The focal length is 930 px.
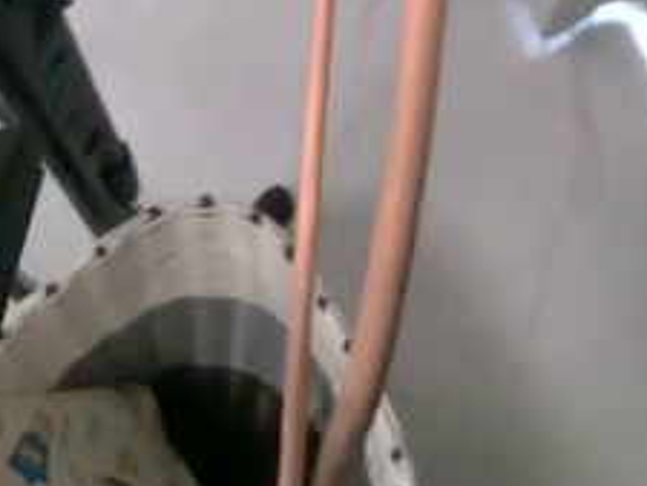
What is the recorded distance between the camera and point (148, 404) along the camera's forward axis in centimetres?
80.9

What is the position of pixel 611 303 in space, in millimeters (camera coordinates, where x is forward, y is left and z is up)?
(1102, -337, -70)

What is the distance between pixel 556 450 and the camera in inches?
41.84

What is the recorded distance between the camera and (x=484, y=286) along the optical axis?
3.628 ft

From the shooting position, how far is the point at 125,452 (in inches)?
28.81

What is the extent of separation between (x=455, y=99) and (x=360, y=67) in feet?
0.41

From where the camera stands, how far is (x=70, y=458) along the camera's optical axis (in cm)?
65.7

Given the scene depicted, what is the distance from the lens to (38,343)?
2.076ft

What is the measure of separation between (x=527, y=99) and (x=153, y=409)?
0.62 meters

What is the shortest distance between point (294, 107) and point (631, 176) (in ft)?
1.39

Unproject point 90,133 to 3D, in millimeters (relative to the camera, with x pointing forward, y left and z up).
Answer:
(507, 128, 61)

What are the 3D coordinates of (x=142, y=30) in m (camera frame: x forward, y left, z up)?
(1.164, 0.231, 0.272)

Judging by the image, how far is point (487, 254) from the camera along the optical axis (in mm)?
1114

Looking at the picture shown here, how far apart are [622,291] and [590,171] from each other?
0.15m

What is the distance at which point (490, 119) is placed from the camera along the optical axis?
115.5 cm

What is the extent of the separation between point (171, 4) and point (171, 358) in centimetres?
52.6

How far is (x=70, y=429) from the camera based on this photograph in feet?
2.21
